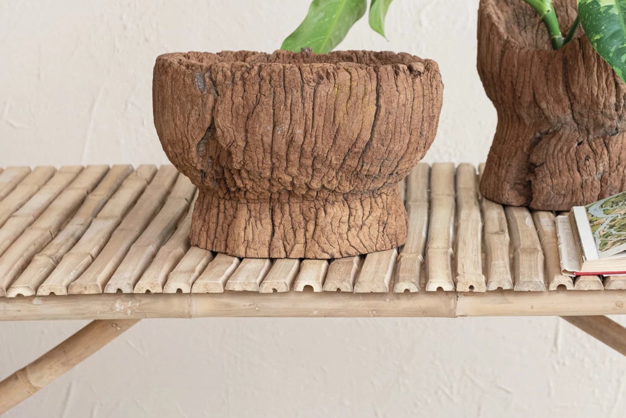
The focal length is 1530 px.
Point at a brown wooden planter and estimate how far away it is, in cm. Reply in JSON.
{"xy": [297, 145], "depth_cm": 150.2}
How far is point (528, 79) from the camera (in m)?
1.670
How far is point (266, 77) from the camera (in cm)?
149.0
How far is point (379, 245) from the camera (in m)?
1.570
